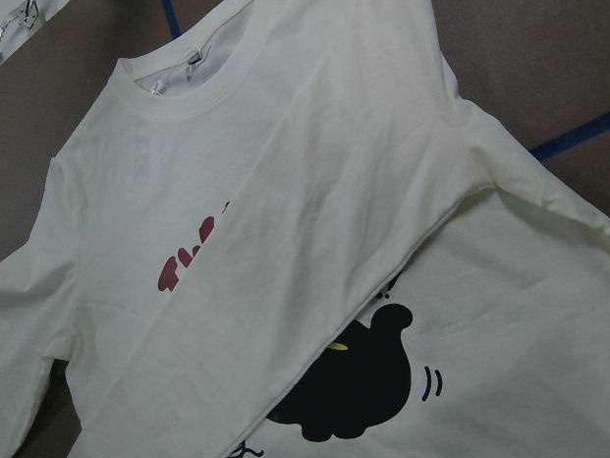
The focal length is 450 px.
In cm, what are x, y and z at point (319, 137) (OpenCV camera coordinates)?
(1.2, -7.2, 35.7)

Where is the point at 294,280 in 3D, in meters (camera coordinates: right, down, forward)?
(-0.008, 0.040, 0.348)

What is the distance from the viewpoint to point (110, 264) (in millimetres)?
441

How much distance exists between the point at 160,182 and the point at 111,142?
0.084m

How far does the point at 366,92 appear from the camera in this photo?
0.346 m

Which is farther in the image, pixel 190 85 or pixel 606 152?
pixel 190 85

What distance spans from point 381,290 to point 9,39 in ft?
2.567

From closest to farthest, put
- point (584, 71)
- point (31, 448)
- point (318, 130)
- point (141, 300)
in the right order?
point (584, 71)
point (318, 130)
point (141, 300)
point (31, 448)

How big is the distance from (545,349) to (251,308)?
0.208 meters

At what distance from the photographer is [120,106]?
463 millimetres

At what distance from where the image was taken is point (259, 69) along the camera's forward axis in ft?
1.289

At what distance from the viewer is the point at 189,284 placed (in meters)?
0.395

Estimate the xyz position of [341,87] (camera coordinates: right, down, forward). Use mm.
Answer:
(28, -111, 356)

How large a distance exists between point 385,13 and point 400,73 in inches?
2.04

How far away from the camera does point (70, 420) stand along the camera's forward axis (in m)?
0.446

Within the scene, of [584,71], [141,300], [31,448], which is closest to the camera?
[584,71]

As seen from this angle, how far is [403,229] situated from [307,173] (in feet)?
0.292

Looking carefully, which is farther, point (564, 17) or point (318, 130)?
point (318, 130)

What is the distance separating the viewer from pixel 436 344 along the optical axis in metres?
0.299

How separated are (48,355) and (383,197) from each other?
1.163 ft

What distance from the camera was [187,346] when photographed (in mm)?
388

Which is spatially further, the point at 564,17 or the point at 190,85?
the point at 190,85

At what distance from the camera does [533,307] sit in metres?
0.278
